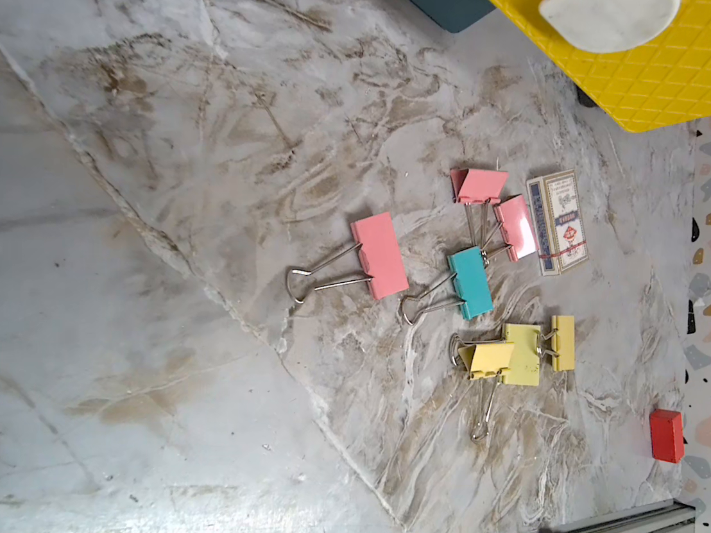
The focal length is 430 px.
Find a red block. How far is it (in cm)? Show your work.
Pixel: (665, 420)
Endpoints: (665, 410), (668, 461)
Span in pixels = √((668 − 665)² + (461 − 410)²) = 51 px
True span ≈ 6.3 cm
Depth = focal length × true span / span in pixels = 430 × 6.3 / 51 = 53.1 cm
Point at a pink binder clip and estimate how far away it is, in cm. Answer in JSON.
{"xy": [382, 265], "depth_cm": 28.5}
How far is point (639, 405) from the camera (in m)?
0.560
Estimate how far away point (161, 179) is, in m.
0.217
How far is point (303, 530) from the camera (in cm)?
26.5
